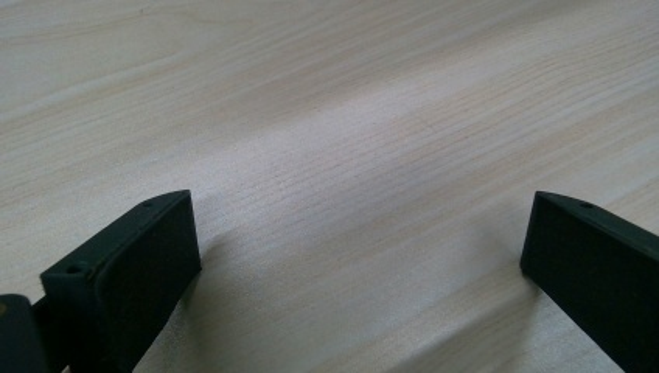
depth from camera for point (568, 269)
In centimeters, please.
7.5 cm

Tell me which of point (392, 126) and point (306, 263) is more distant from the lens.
Point (392, 126)

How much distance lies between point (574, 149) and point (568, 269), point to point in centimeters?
6.3 cm

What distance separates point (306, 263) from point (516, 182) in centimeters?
7.5 cm

